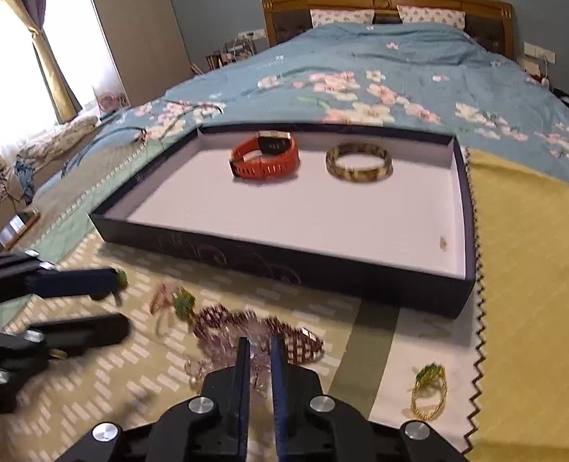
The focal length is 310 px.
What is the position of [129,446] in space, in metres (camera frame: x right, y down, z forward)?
(-0.040, 0.055, 0.058)

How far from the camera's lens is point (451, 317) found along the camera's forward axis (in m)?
0.149

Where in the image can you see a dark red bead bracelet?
[301,344]

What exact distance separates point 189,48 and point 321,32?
1.533 meters

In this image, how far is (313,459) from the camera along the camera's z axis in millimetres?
61

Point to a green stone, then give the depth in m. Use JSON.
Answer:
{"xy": [429, 390], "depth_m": 0.120}

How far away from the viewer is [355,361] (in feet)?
0.464

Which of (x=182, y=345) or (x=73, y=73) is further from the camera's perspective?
(x=73, y=73)

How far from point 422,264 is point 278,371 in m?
0.130

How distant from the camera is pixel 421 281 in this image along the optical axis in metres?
0.143

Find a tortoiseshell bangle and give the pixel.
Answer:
[359, 163]

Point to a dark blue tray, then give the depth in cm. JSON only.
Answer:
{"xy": [256, 259], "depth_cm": 18.4}

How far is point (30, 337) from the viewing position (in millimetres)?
93

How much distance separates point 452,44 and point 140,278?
185.5 cm

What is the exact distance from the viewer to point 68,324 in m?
0.112

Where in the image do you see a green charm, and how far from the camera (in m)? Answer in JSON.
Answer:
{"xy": [181, 300], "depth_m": 0.178}

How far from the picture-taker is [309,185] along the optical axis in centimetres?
26.8

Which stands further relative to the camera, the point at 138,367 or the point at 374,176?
the point at 374,176

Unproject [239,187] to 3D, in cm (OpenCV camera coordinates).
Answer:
(-4.1, -4.1, 28.5)

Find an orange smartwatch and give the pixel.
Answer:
(266, 156)

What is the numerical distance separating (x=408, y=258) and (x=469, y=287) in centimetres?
5.9

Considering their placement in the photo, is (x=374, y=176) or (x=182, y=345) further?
(x=374, y=176)

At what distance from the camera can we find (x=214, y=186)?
29.5cm
